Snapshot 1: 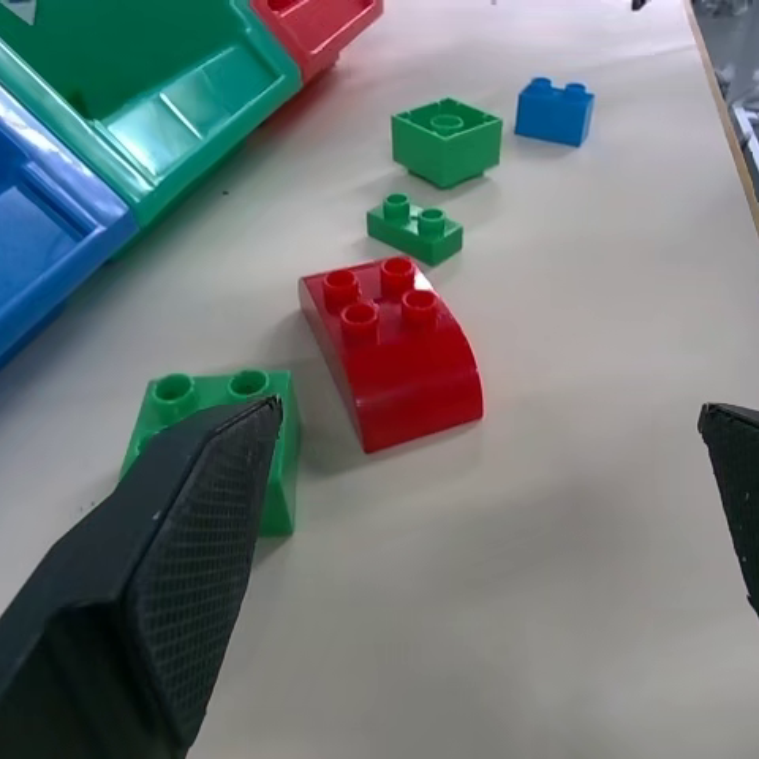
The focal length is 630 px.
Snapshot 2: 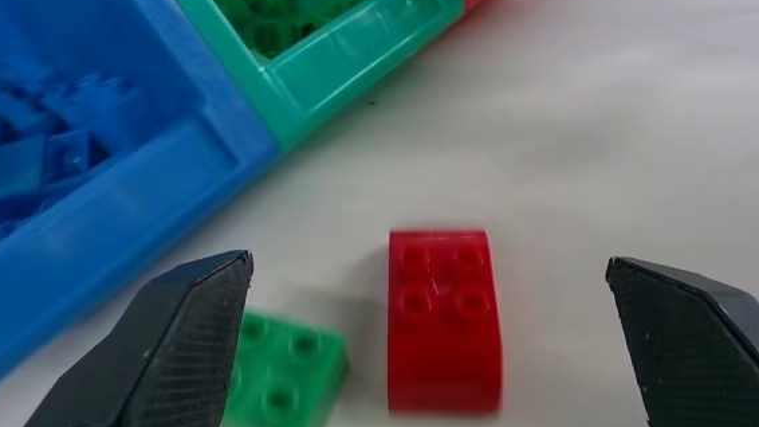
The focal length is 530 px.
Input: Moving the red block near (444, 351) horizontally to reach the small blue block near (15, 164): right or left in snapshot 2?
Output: left
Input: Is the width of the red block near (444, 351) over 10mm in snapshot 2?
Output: Yes
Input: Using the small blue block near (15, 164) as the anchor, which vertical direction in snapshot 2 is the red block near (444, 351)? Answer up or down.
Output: down
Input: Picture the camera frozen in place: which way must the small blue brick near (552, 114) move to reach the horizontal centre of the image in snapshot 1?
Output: left
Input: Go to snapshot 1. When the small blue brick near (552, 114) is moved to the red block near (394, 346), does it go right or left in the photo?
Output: left
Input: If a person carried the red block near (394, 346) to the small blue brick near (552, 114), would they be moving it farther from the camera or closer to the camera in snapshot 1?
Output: farther
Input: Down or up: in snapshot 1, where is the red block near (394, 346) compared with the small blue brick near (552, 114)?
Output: down
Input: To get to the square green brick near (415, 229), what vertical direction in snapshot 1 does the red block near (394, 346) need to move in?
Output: up
